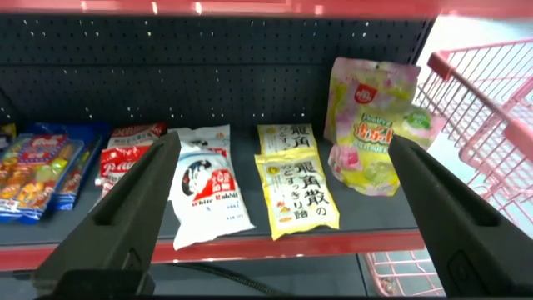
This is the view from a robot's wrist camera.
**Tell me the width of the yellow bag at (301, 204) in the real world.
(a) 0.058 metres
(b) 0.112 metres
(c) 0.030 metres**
(b) 0.112 metres

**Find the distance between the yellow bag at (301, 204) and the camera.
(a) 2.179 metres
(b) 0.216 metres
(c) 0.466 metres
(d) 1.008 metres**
(c) 0.466 metres

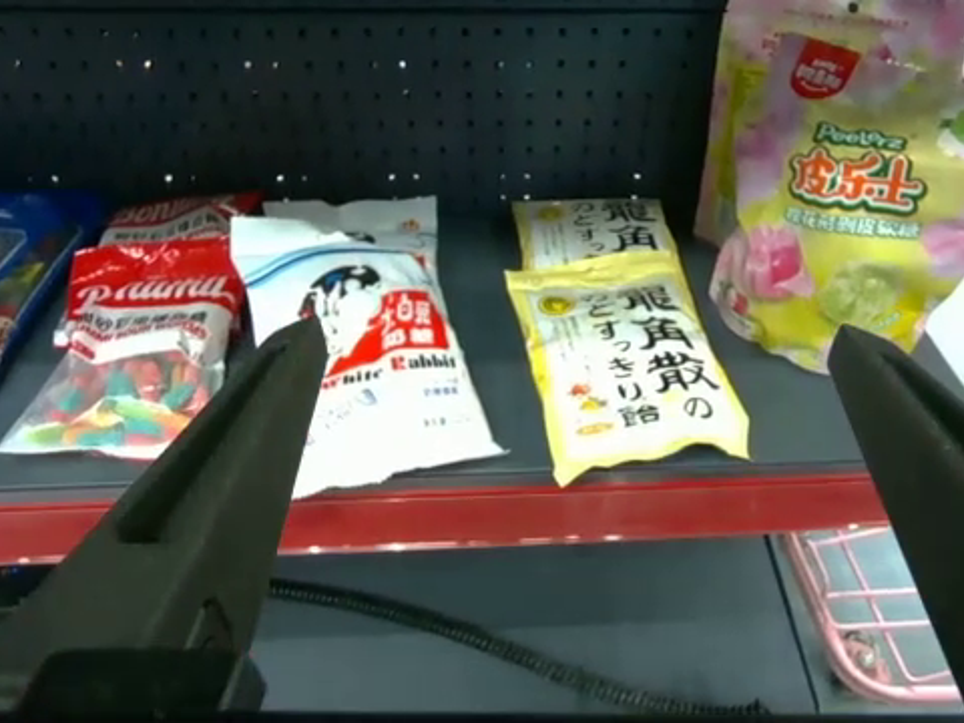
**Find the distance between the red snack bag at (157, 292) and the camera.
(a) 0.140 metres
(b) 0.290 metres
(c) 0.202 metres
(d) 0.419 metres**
(d) 0.419 metres

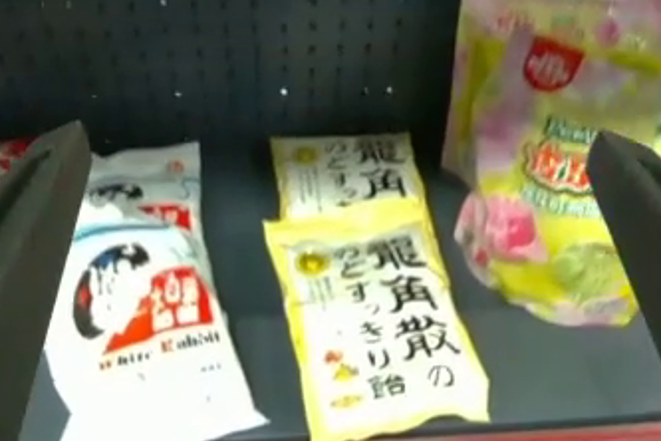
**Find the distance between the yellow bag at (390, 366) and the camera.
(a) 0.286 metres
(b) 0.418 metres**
(b) 0.418 metres

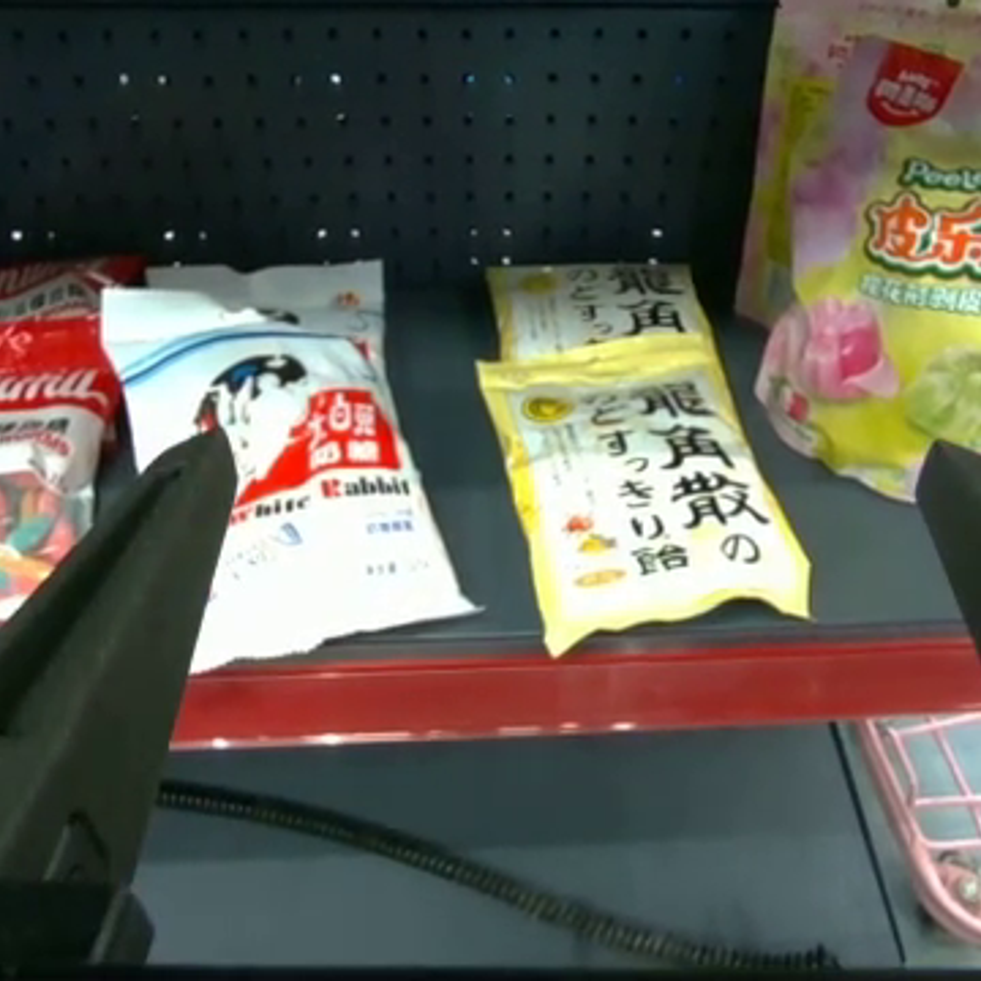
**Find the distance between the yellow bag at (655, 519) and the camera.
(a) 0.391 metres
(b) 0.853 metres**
(a) 0.391 metres

